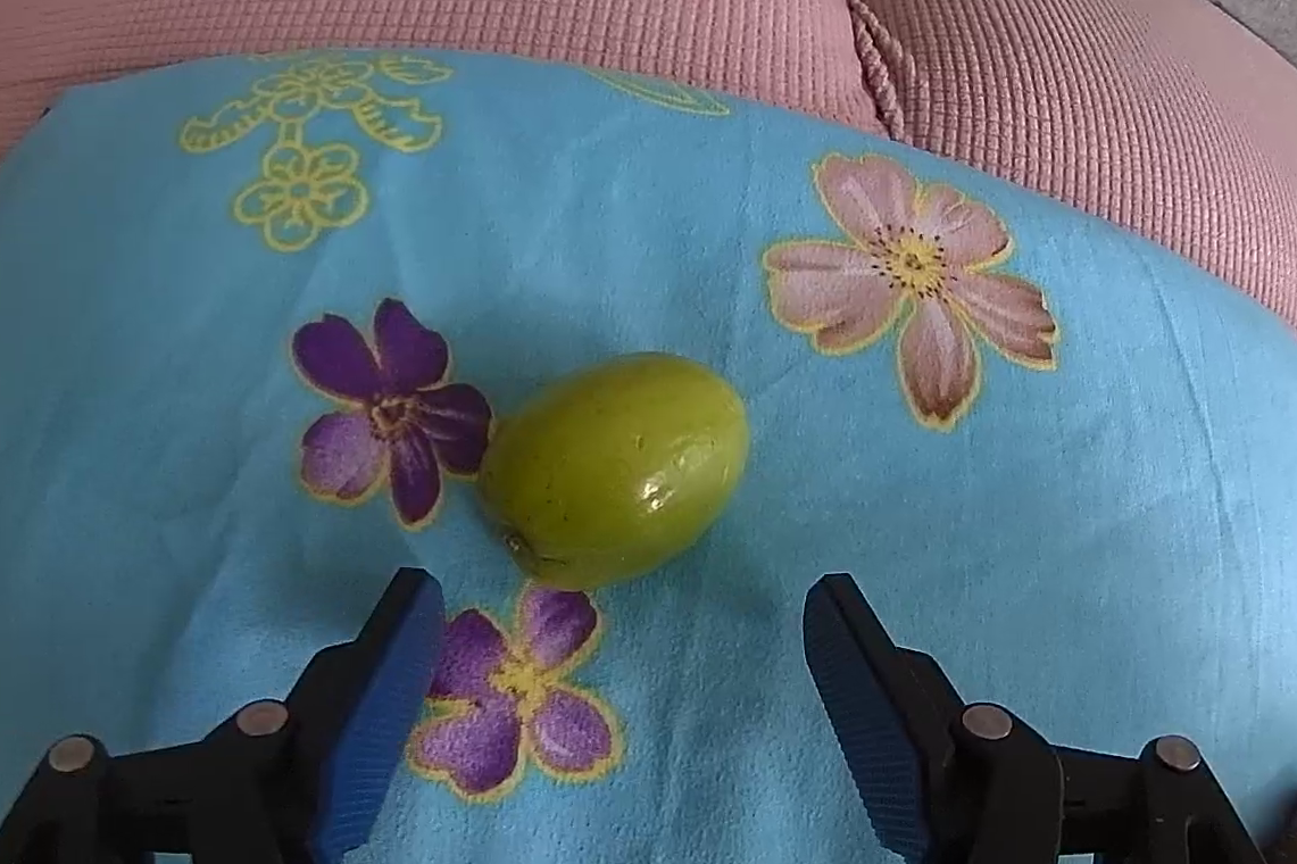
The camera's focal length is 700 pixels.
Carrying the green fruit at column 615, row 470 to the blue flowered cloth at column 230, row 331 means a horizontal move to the left in the frame.
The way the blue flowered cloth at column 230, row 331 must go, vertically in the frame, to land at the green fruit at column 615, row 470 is down.
